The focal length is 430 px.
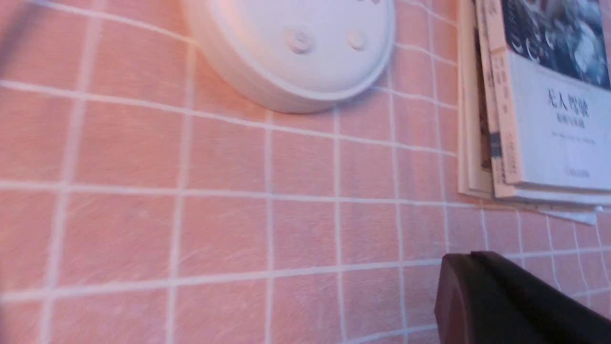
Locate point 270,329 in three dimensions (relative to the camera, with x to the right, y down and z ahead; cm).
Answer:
(-2.0, 8.0, 22.8)

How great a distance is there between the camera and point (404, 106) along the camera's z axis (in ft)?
1.09

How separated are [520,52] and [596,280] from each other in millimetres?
248

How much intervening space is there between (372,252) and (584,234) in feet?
0.91

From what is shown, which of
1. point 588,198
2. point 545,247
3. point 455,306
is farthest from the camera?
point 545,247

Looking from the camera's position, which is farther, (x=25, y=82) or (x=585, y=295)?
(x=585, y=295)

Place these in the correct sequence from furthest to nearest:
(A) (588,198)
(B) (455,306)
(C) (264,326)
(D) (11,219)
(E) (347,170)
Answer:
(A) (588,198) > (E) (347,170) > (C) (264,326) > (D) (11,219) > (B) (455,306)

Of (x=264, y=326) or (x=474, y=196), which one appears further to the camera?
(x=474, y=196)

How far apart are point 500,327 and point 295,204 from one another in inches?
6.93

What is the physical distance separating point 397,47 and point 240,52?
16.6 centimetres

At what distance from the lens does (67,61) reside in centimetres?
20.5

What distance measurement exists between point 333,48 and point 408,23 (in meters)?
0.13

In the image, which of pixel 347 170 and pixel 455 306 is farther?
pixel 347 170

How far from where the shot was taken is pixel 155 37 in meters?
0.23

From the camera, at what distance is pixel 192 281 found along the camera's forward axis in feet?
0.69

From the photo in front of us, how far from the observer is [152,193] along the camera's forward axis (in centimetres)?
21.1

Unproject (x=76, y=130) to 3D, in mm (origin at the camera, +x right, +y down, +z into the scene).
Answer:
(-106, -21, 199)

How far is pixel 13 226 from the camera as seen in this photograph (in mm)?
176

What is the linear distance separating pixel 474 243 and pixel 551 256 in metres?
0.10

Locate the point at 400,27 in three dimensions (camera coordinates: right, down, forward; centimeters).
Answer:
(7.6, -12.3, 35.5)

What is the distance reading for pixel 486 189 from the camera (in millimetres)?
335

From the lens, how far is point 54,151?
19.2 centimetres

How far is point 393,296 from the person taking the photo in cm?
28.1
